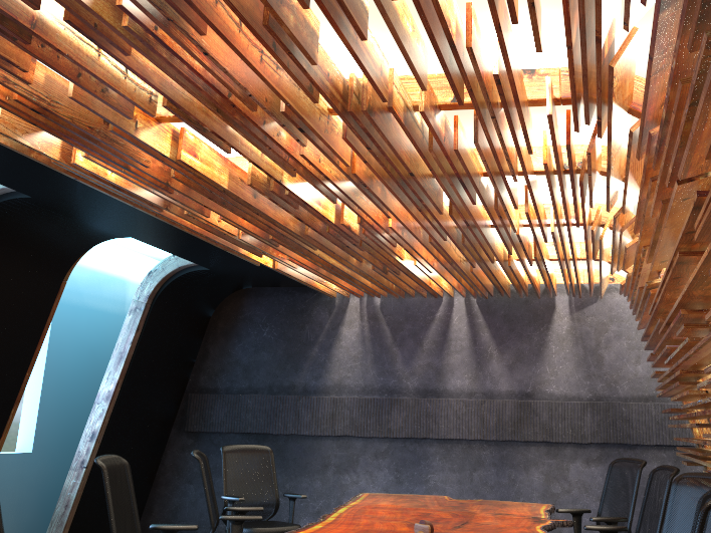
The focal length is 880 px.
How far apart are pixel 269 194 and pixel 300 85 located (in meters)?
2.17

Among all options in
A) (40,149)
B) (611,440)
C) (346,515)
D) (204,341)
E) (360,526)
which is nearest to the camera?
(40,149)

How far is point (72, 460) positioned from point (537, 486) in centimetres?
540

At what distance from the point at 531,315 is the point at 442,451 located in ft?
6.17

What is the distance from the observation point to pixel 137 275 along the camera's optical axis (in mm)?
12270

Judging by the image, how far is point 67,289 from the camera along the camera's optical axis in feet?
35.2

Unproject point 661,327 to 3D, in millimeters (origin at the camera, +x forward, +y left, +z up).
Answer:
(6455, -2241, -450)

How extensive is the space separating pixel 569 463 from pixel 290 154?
256 inches

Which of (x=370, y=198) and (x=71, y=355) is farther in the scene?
(x=71, y=355)

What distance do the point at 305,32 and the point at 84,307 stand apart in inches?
324

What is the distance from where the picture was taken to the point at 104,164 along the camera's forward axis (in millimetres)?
5533

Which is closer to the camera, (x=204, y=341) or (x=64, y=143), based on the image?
(x=64, y=143)

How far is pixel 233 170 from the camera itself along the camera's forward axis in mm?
6041

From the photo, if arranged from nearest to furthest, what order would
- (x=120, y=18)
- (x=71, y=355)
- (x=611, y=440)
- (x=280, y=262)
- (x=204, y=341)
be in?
1. (x=120, y=18)
2. (x=280, y=262)
3. (x=611, y=440)
4. (x=71, y=355)
5. (x=204, y=341)

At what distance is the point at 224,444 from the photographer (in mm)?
11319

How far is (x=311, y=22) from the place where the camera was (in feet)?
12.0

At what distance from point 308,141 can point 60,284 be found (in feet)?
13.8

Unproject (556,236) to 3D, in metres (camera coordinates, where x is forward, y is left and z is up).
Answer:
(7.44, -1.71, 0.25)

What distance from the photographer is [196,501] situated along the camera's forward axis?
1129 centimetres

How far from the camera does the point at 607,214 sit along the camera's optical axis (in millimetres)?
7291

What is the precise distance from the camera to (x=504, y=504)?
7.79 metres

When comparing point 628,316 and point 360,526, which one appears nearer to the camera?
point 360,526

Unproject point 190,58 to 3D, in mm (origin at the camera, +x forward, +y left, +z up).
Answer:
(3814, 723, 905)
